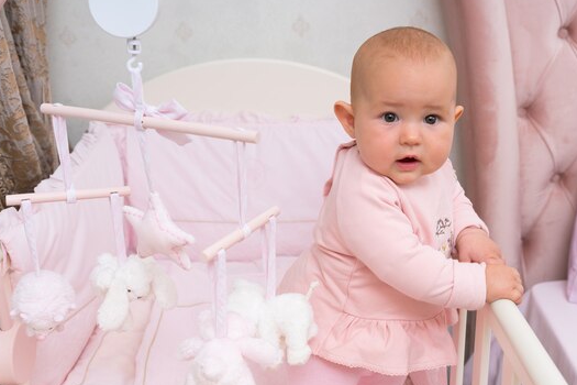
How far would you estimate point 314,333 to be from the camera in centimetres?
82

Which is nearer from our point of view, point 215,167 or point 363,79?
point 363,79

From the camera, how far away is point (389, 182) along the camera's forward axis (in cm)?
86

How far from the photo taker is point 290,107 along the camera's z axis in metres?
1.56

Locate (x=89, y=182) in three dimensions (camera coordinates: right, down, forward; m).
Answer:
(-0.39, -0.02, 1.25)

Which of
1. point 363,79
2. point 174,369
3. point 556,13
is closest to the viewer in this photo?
point 363,79

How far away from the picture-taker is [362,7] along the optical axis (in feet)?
5.08

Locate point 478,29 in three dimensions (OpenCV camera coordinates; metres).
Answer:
(0.40, -0.35, 1.36)

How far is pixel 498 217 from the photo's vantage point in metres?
1.48

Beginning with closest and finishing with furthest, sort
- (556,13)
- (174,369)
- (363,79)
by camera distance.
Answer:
1. (363,79)
2. (174,369)
3. (556,13)

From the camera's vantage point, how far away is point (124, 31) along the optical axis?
0.70m

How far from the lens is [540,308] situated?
1429 millimetres

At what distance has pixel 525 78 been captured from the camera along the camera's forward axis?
1422mm

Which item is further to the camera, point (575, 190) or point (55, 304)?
point (575, 190)

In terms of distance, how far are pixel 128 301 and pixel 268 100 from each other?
821mm

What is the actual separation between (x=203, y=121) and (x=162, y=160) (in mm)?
128

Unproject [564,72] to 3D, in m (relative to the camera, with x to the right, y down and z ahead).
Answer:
(0.61, -0.27, 1.41)

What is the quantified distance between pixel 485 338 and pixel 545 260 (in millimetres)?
762

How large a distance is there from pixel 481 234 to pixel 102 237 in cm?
75

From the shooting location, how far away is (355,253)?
0.86 metres

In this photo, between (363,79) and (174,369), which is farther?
(174,369)

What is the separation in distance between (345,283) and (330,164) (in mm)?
561

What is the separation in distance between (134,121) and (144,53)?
0.84 meters
